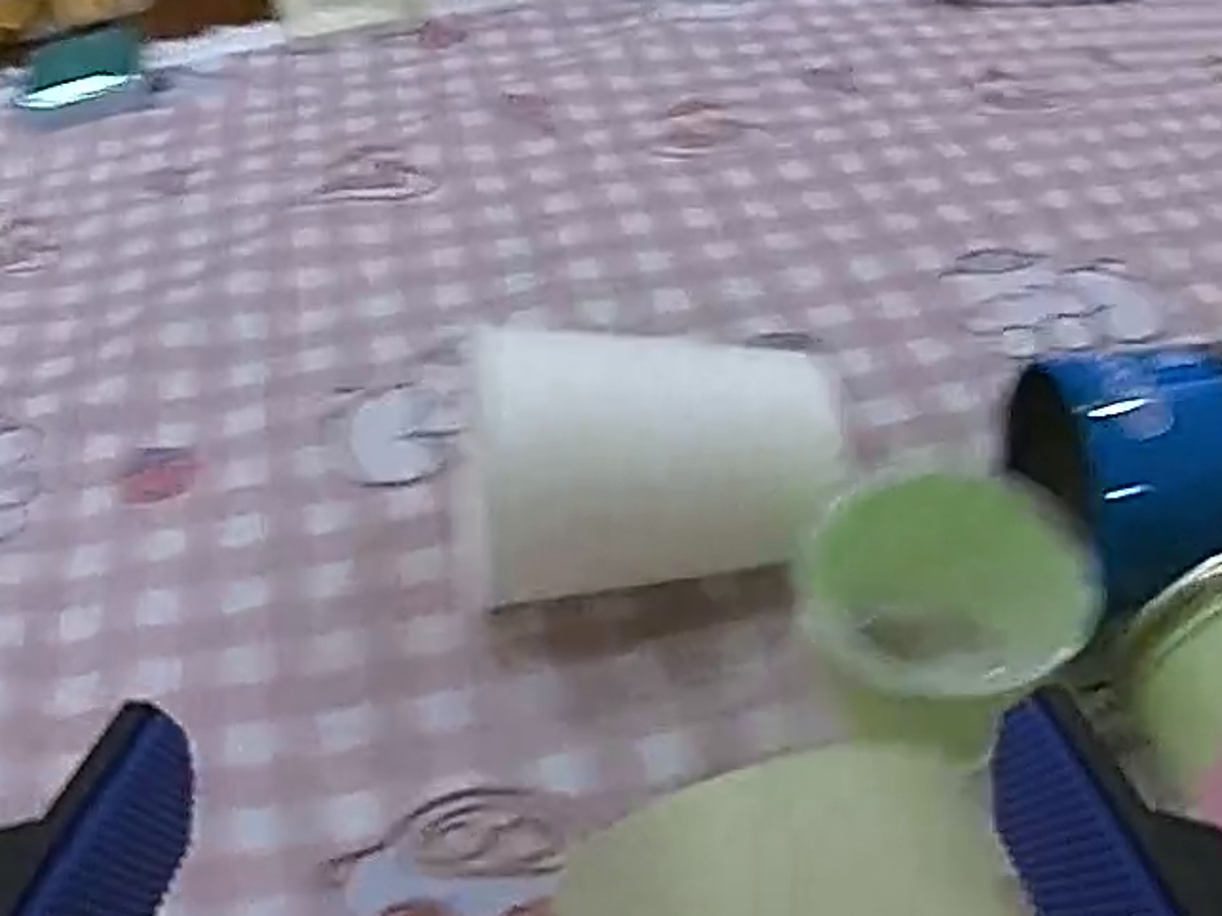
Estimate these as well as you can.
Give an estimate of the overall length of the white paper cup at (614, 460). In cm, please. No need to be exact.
approx. 9 cm
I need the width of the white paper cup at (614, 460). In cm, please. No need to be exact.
approx. 6 cm
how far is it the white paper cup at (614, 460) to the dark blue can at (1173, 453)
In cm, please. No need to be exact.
approx. 13 cm
